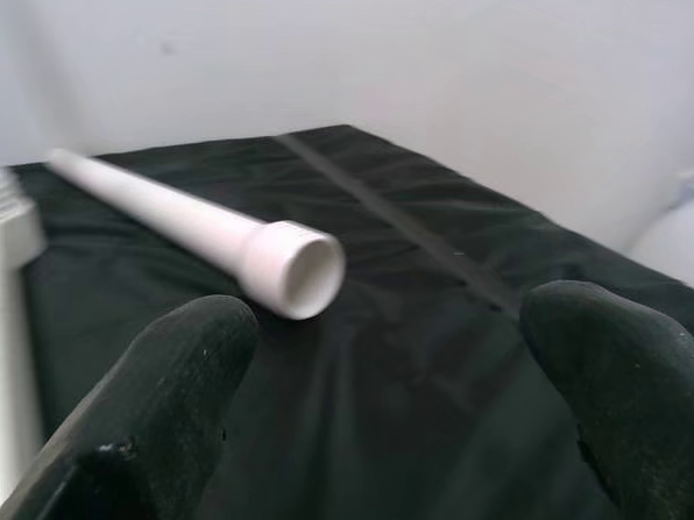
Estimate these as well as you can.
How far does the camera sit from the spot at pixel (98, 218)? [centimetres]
38.6

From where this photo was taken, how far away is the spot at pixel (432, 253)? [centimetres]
34.5

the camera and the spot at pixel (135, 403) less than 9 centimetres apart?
yes

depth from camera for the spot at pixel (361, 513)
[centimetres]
18.3

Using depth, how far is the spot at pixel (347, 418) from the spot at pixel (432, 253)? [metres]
0.160

